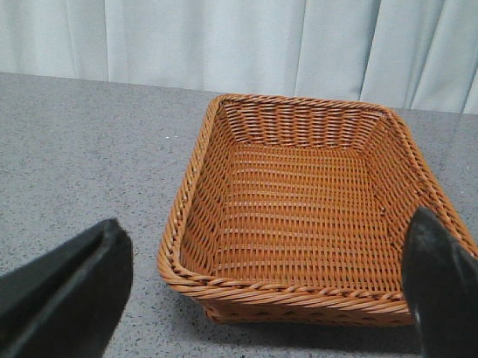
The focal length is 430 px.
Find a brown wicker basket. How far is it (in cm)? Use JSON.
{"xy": [300, 194], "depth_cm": 47.2}
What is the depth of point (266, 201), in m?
0.456
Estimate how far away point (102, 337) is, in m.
0.088
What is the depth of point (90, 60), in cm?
70.5
